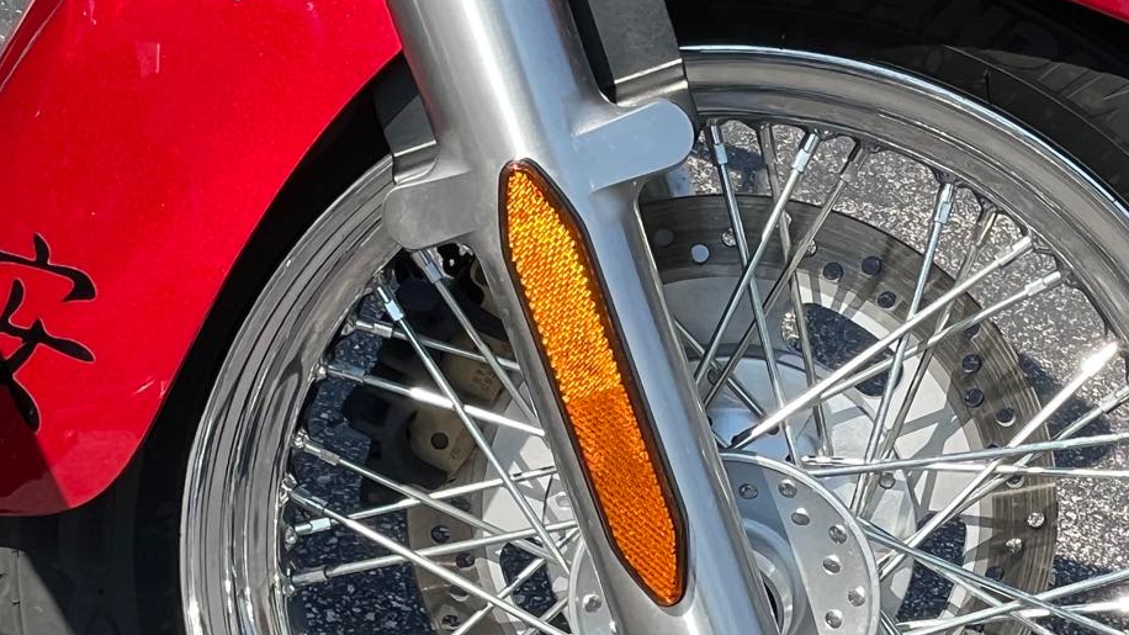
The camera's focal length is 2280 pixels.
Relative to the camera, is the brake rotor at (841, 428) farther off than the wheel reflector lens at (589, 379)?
yes
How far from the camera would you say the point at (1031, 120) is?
From the look of it, the point at (1031, 120) is 0.86 meters from the camera.
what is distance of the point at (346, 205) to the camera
The point at (346, 205) appears at a camera distance of 0.87 meters.
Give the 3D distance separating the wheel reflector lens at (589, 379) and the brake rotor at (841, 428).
Between the wheel reflector lens at (589, 379) and the brake rotor at (841, 428), the distance is 0.25 meters.
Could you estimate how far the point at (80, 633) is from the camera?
The point at (80, 633) lies at roughly 0.91 meters from the camera.
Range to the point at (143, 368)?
From the lens, the point at (143, 368) is about 0.86 meters away.
